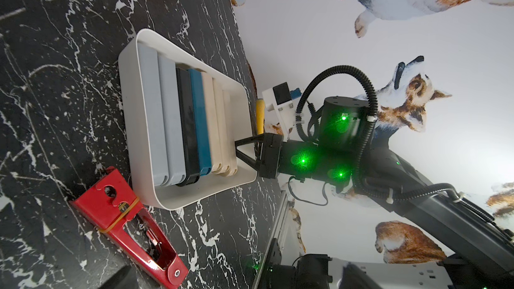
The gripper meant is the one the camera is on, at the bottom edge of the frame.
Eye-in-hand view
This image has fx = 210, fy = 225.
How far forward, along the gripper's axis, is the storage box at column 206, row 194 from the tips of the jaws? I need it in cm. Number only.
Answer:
17.7
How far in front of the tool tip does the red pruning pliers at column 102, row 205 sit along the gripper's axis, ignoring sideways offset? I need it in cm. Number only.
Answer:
8.4
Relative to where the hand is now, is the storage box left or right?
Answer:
left
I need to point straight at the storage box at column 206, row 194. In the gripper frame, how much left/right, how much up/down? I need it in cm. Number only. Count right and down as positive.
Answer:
[-4.6, 8.7]
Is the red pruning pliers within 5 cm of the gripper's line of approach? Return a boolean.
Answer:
False
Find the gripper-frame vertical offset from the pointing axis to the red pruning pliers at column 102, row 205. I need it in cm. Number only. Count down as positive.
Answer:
3.0
